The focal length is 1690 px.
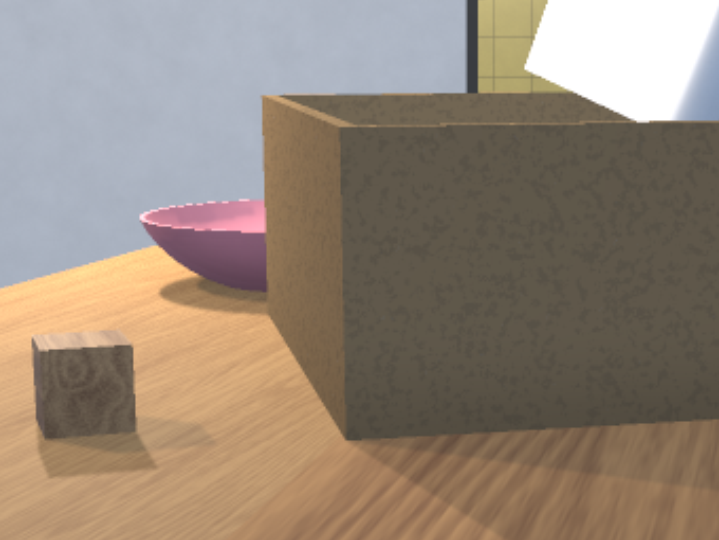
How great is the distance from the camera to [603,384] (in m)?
0.667

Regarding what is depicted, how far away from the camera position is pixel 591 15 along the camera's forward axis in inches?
30.99

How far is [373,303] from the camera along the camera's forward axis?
648 millimetres

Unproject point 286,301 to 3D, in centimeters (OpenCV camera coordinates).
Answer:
(-3.6, 1.6, 84.8)

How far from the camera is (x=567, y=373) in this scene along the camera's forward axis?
66.4 centimetres

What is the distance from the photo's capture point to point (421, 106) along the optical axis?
0.937 meters

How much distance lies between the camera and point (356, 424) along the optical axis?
65.4 centimetres

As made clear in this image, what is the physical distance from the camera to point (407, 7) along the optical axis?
292.7 cm

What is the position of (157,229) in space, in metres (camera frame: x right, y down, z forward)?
(-0.118, -0.023, 1.014)

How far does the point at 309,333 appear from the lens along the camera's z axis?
0.757 m

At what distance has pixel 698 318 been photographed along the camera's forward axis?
2.195 ft
